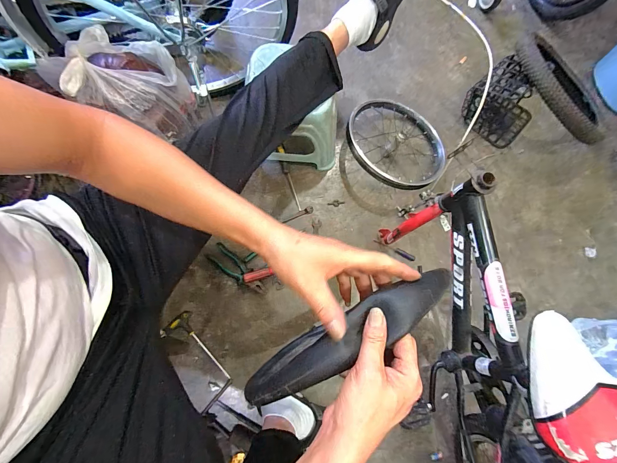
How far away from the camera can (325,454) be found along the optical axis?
0.268 meters

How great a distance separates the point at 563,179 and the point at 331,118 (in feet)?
2.598

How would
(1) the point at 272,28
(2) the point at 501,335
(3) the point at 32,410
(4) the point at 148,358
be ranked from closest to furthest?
(3) the point at 32,410 < (4) the point at 148,358 < (2) the point at 501,335 < (1) the point at 272,28

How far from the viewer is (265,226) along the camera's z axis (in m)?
0.322

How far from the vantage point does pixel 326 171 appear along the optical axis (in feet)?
3.070

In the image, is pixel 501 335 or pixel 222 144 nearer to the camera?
pixel 501 335

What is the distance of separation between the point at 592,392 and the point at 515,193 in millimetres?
699

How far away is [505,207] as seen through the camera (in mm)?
916

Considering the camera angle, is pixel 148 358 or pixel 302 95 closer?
pixel 148 358

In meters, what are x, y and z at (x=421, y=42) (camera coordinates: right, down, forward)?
(0.419, -0.699, 1.106)

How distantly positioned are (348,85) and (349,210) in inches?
18.03

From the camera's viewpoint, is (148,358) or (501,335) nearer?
(148,358)

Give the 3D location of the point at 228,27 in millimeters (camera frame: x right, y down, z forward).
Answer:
(-205, -524, 768)

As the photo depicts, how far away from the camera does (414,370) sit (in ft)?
0.968

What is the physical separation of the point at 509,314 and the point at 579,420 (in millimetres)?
165

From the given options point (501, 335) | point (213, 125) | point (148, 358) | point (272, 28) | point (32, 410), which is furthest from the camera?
point (272, 28)

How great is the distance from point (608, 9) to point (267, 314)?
169.7 centimetres

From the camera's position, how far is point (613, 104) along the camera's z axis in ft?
3.405

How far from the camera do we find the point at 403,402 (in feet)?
0.915

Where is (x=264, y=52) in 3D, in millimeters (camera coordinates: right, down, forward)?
(-111, -450, 755)

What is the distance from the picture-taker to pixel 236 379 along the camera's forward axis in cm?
77.0

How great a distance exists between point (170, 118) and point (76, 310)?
46.5 centimetres

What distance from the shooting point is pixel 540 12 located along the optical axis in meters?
1.073
